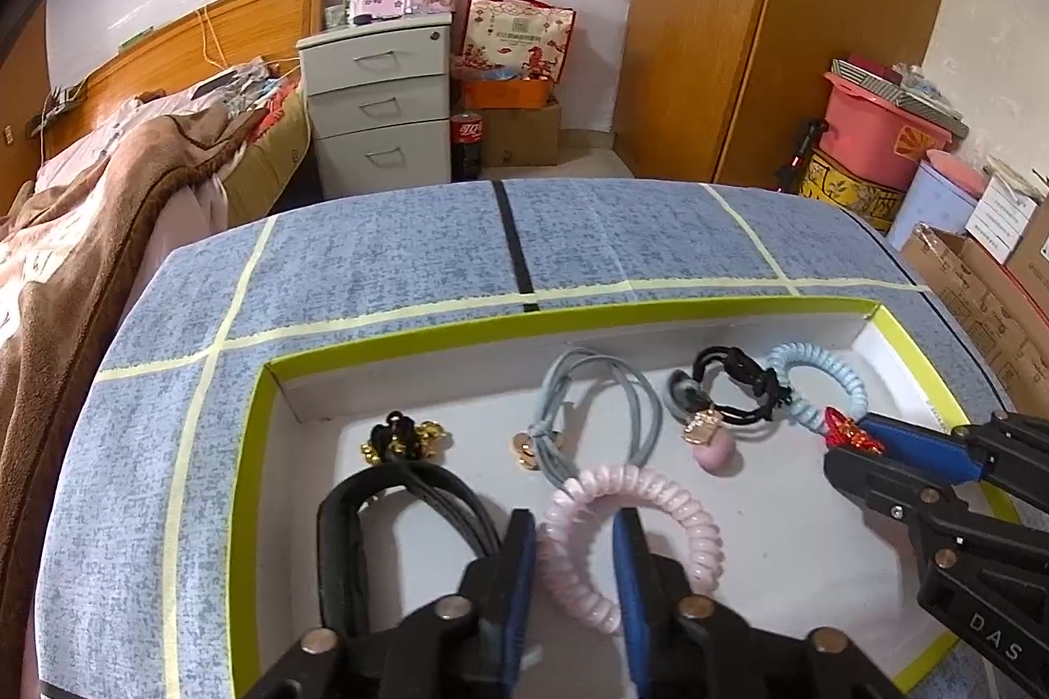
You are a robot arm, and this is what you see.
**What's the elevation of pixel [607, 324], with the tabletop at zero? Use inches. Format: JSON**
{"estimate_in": 0.9}

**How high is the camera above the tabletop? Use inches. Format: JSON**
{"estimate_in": 5.2}

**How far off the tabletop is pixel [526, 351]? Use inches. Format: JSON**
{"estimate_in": 0.7}

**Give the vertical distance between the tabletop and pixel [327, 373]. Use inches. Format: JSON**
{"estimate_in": 0.8}

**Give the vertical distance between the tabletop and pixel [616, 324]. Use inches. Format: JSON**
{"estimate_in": 0.9}

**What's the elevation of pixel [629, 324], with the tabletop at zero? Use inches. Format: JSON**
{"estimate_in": 0.9}

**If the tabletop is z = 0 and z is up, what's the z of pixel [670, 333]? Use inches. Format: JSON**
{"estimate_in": 0.7}

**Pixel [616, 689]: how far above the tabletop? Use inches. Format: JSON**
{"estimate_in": 0.0}

